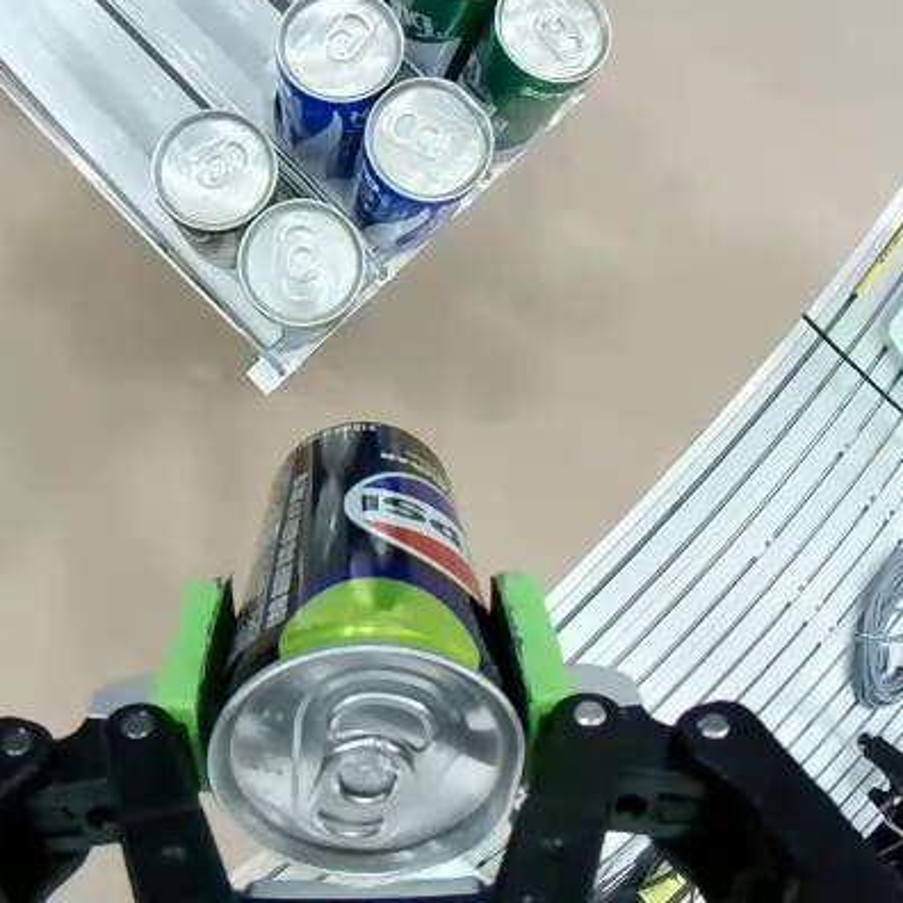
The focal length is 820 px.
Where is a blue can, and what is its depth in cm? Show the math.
Pixel: (340, 46)
Edge pixels: (281, 82), (388, 82)
Size in the image = 388 - 281 = 107 px
Real size ≈ 4.3 cm
Distance from the camera = focal length * real size / size in the image = 820 * 4.3 / 107 = 33.0 cm
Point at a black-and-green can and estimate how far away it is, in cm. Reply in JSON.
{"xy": [548, 42], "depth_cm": 32.2}
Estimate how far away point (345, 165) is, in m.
0.400
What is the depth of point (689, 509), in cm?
61.2
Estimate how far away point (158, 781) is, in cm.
9.2
